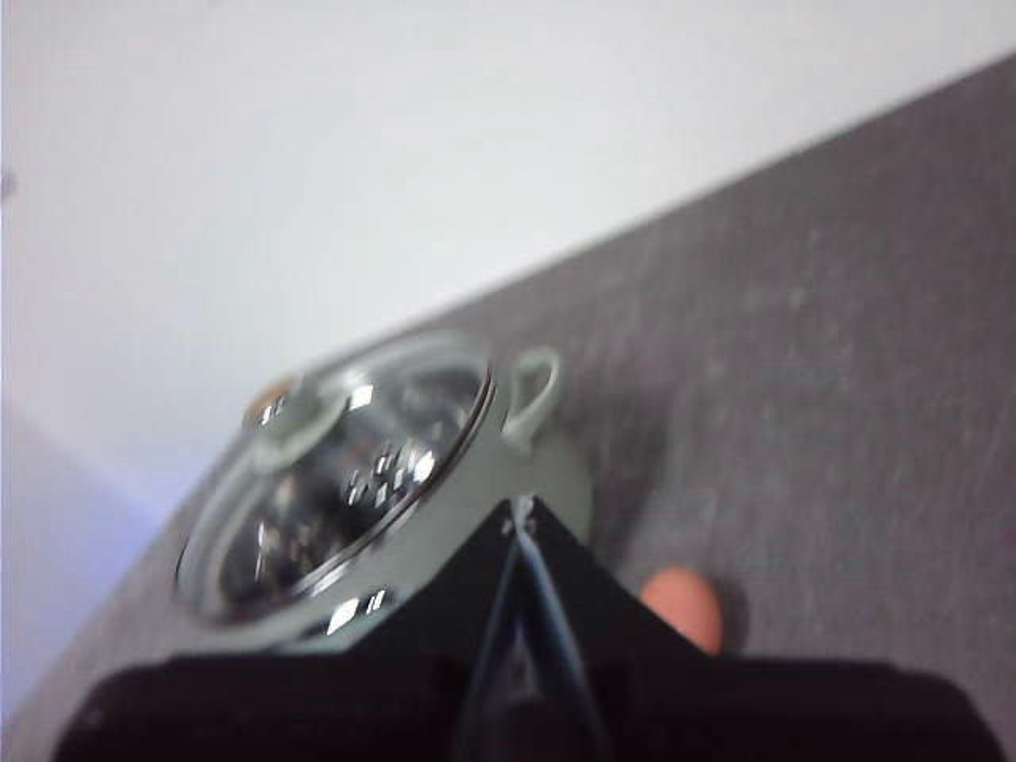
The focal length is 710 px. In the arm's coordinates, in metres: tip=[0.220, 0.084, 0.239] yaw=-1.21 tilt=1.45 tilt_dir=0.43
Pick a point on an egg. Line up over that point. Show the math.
Egg: pixel (688, 608)
Going straight down, the gripper lands: below the picture
Offset right in the picture: about -0.016 m
Offset up in the picture: about 0.143 m
Picture right, in the arm's axes = (cos(yaw), sin(yaw)) = (cos(-1.21), sin(-1.21)) = (0.353, -0.936)
Picture up, in the arm's axes = (-sin(yaw), cos(yaw)) = (0.936, 0.353)
Move = offset right * picture right + offset up * picture up = -0.016 * (0.353, -0.936) + 0.143 * (0.936, 0.353) = (0.128, 0.065) m
Target = tip + move = (0.220, 0.084) + (0.128, 0.065) = (0.348, 0.149) m
Distance to move = sqrt(0.128^2 + 0.065^2) = 0.144 m
Lined up before the move (within 0.02 m)? 0.144 >= 0.02, so no
